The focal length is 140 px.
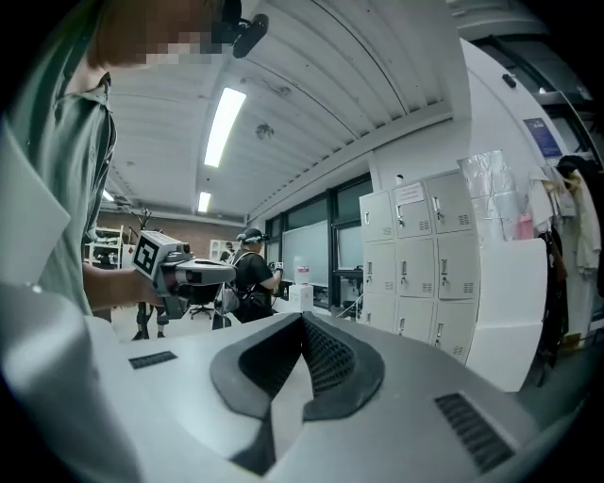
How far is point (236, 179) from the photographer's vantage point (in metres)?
2.670

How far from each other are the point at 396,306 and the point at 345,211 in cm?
179.4

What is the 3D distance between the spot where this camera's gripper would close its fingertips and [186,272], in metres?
0.209

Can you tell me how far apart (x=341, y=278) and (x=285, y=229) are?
2051 mm

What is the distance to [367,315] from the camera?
1.129m

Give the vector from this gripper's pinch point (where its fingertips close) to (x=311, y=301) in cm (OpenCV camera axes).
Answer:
(16.2, 88.2, 211.8)

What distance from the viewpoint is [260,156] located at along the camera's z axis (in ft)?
6.689

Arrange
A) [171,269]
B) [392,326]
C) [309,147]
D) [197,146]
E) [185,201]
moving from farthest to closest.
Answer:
1. [185,201]
2. [309,147]
3. [197,146]
4. [392,326]
5. [171,269]

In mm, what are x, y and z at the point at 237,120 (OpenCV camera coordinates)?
(-782, -1491, 1311)

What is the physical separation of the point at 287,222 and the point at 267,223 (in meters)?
0.977

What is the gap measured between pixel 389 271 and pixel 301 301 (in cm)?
142.3

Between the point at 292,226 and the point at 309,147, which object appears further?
the point at 292,226

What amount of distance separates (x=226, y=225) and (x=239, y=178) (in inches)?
95.21

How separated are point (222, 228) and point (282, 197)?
264.5 centimetres

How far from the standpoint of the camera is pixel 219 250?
4245 mm

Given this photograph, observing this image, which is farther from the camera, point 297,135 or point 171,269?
point 297,135

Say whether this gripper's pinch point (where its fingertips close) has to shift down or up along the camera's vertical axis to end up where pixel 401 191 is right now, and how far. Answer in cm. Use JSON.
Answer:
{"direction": "up", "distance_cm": 47.6}

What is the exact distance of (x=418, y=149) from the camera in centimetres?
116.7

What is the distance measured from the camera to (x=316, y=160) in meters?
2.206

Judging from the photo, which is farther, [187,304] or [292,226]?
[292,226]

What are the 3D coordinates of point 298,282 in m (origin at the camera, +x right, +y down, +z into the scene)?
(-0.059, 0.615, 2.225)

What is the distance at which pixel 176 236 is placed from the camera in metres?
3.611

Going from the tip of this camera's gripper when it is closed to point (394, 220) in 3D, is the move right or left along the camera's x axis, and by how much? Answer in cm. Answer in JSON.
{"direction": "right", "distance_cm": 75.4}

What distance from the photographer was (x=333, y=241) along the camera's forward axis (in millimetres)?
2388

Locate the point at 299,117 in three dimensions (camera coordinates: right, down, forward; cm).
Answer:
(-3.2, -150.0, 136.5)

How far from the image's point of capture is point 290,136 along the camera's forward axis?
166.9cm

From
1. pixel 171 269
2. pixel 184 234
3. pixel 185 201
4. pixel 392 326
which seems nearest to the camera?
pixel 171 269
